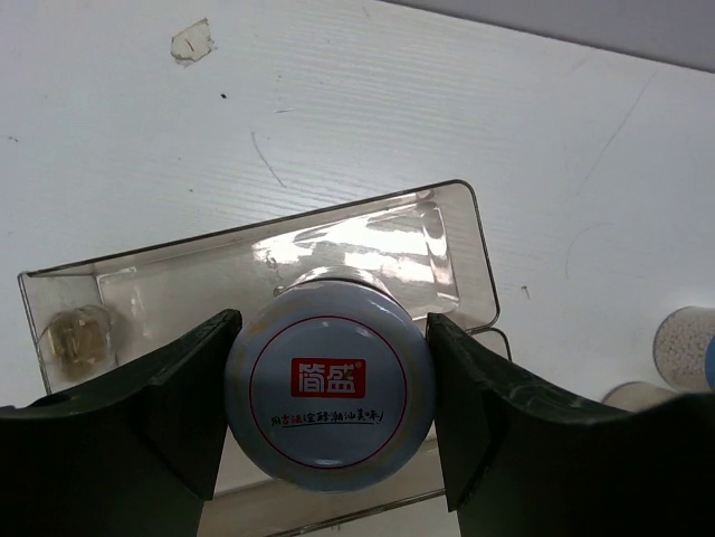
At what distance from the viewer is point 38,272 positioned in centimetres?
24.6

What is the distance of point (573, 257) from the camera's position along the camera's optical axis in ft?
0.97

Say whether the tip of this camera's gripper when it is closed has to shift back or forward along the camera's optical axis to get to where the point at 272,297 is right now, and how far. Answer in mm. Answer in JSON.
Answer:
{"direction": "forward", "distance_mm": 131}

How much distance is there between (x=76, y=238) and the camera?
27.0cm

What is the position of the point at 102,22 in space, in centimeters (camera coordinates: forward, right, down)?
(26.8, -15.3, -15.5)

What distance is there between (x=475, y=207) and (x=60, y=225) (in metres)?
0.26

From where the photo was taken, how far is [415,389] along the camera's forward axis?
0.370ft

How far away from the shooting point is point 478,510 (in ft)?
0.29

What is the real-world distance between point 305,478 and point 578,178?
27.2 centimetres

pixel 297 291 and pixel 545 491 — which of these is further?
pixel 297 291

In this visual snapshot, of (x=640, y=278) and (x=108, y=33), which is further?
(x=640, y=278)

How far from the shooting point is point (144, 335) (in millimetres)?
274

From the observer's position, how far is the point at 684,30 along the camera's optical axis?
0.29 meters

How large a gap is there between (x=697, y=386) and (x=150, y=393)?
0.32 metres

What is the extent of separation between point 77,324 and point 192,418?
17.3 cm

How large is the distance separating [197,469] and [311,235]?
19.0cm

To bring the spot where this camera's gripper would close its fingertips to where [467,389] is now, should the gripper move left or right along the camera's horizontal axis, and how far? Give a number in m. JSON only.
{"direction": "right", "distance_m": 0.031}

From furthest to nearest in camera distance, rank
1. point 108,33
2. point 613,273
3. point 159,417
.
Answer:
point 613,273 → point 108,33 → point 159,417

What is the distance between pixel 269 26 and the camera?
27.6cm

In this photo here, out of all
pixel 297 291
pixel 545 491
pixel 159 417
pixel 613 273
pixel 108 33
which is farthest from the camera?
pixel 613 273

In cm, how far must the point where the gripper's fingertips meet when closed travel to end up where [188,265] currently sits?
16.0

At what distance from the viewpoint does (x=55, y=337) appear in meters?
0.22

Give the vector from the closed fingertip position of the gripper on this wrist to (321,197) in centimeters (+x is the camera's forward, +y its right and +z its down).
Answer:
(13.2, -1.3, -6.5)

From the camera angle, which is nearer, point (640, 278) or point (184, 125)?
point (184, 125)

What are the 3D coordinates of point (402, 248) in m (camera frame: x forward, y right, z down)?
(0.286, 0.035, -0.015)

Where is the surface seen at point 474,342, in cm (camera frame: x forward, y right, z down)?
(11.1, 3.2, 1.8)

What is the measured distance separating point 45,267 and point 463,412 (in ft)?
0.90
